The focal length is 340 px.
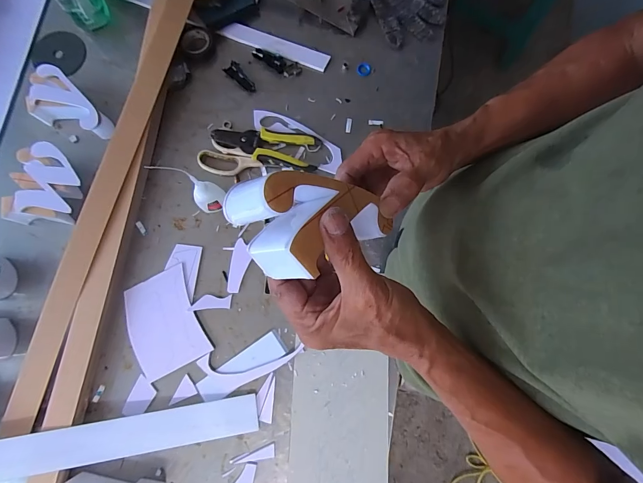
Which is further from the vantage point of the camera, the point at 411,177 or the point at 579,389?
the point at 411,177

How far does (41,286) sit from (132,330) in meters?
0.18

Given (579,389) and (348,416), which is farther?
(348,416)

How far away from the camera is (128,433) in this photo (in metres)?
0.46

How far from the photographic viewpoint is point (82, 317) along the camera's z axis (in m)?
0.50

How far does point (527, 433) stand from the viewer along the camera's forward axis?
10.77 inches

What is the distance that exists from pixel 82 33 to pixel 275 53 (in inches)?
13.61

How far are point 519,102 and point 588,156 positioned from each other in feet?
0.38

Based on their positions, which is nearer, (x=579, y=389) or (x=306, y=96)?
(x=579, y=389)

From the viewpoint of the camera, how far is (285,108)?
58.5 cm

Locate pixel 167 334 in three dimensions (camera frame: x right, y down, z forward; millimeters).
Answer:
(-227, 137, 507)

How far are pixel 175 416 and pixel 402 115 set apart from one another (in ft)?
1.91

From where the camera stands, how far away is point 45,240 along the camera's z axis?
0.55 metres

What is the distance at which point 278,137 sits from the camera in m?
0.56

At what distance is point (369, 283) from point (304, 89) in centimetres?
46.6

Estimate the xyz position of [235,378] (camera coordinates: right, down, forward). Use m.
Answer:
(-0.124, 0.198, 0.497)

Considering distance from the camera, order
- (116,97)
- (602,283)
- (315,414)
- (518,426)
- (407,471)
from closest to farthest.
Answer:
(602,283), (518,426), (315,414), (116,97), (407,471)

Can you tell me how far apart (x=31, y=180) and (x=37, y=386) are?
29.6cm

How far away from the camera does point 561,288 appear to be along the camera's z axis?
0.25 meters

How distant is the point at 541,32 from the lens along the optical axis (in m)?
1.55

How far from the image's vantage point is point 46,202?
19.84 inches

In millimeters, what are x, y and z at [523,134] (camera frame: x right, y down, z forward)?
(207, -110, 354)

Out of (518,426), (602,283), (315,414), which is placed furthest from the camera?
(315,414)
